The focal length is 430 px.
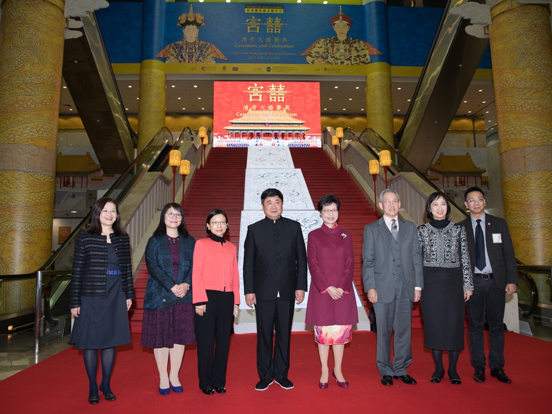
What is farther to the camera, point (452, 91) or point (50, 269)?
point (452, 91)

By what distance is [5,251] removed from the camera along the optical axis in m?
7.25

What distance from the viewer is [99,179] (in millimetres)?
20501

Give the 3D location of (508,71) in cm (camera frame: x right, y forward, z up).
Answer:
(450, 832, 262)

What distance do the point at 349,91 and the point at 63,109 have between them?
52.1 feet

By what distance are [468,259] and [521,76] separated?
618 centimetres

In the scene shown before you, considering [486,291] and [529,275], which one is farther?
[529,275]

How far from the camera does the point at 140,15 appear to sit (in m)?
19.1

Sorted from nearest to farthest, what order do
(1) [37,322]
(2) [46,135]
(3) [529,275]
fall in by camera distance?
(1) [37,322] → (3) [529,275] → (2) [46,135]

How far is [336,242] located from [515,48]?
7.07 meters

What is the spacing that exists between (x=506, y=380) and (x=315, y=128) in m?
16.9

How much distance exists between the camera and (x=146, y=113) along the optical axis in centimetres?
1764

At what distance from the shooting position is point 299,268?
3.62 m

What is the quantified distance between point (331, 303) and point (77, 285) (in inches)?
78.1

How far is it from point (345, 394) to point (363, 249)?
1.18 m

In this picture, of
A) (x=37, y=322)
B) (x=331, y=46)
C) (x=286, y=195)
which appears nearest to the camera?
(x=37, y=322)

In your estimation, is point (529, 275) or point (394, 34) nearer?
point (529, 275)

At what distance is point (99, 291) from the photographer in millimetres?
3205

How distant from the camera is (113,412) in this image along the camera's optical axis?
293cm

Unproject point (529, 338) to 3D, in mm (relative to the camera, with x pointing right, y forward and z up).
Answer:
(3050, 5177, -1580)

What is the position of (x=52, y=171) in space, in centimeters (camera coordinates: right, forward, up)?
(-409, 779, 65)

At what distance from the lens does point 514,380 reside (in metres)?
3.53

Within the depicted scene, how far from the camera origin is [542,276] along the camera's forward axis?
19.4ft
